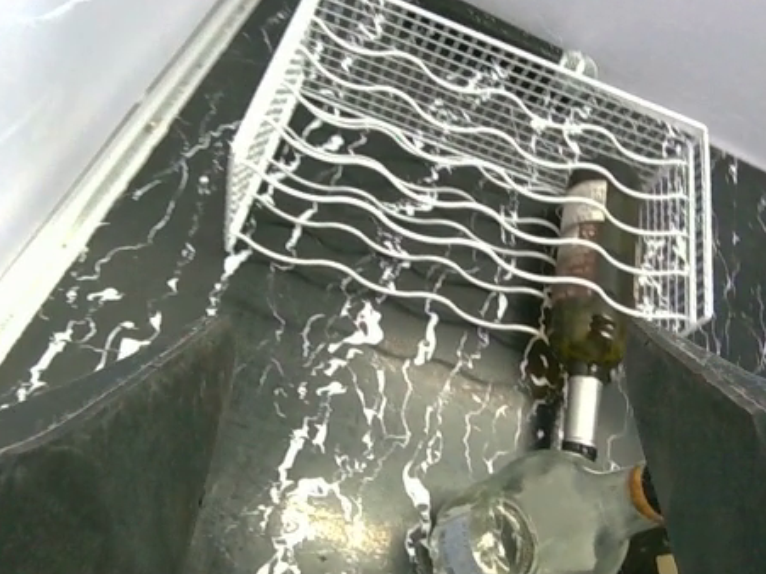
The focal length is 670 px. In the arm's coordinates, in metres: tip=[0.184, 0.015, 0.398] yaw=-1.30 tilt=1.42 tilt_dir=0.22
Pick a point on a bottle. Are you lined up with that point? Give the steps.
Bottle: at (539, 534)
Spot straight below the gripper: (259, 546)
Gap right in the picture ≈ 0.152 m
Gap up in the picture ≈ -0.001 m
Picture right, in the arm's axes = (cos(yaw), sin(yaw)) = (cos(-1.30), sin(-1.30)) = (0.267, -0.964)
Picture up, in the arm's axes = (-sin(yaw), cos(yaw)) = (0.964, 0.267)
Move = gap right * picture right + gap up * picture up = 0.152 * (0.267, -0.964) + (-0.001) * (0.964, 0.267) = (0.040, -0.147) m
Goal = tip + move = (0.184, 0.015) + (0.040, -0.147) = (0.224, -0.132) m
Distance to move = sqrt(0.040^2 + (-0.147)^2) = 0.152 m
Lined up (within 0.02 m)? 0.152 >= 0.02, so no
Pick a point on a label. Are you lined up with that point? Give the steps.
Label: at (462, 571)
Spot straight below the gripper: (259, 546)
Gap right in the picture ≈ 0.132 m
Gap up in the picture ≈ -0.016 m
Picture right, in the arm's axes = (cos(yaw), sin(yaw)) = (cos(-1.30), sin(-1.30)) = (0.267, -0.964)
Picture up, in the arm's axes = (-sin(yaw), cos(yaw)) = (0.964, 0.267)
Move = gap right * picture right + gap up * picture up = 0.132 * (0.267, -0.964) + (-0.016) * (0.964, 0.267) = (0.020, -0.132) m
Goal = tip + move = (0.184, 0.015) + (0.020, -0.132) = (0.204, -0.117) m
Distance to move = sqrt(0.020^2 + (-0.132)^2) = 0.134 m
Lined up (within 0.02 m)? 0.134 >= 0.02, so no
